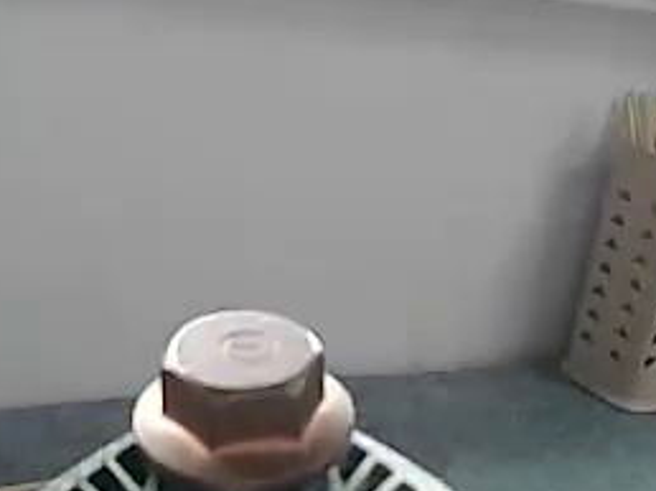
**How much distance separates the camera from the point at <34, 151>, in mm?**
519 mm

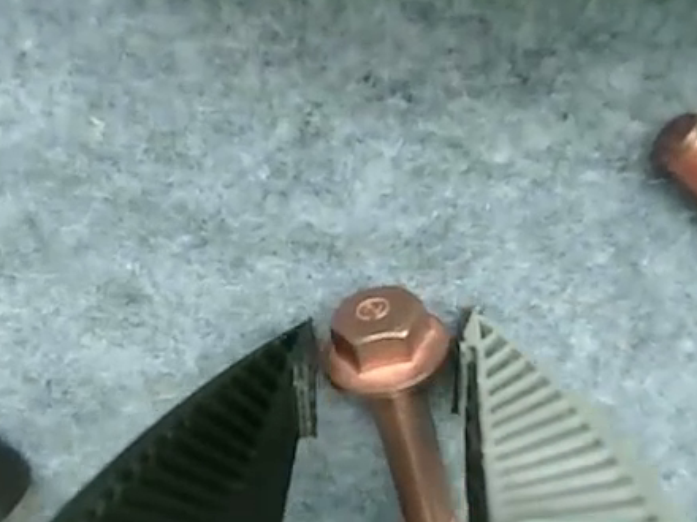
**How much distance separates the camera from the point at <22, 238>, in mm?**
116 mm

